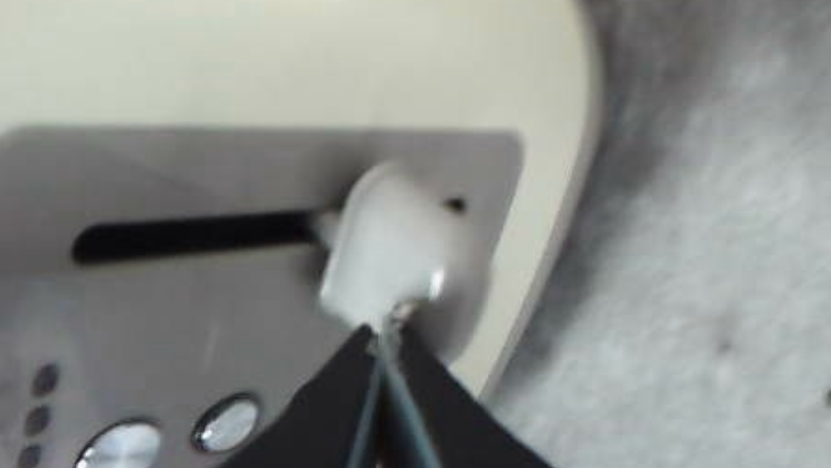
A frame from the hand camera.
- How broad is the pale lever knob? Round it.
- roughly 3 centimeters
